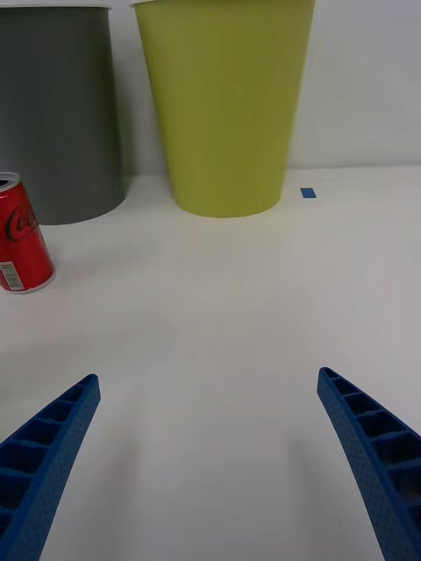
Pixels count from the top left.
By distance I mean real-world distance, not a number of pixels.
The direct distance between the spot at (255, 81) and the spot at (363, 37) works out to 24.7 cm.
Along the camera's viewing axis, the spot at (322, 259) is 36.5 cm out.
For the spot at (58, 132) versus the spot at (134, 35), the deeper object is the spot at (134, 35).
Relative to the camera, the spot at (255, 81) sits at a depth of 35.2 cm.
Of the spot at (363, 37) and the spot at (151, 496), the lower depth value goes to the spot at (151, 496).
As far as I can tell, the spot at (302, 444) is 20.6 cm from the camera.
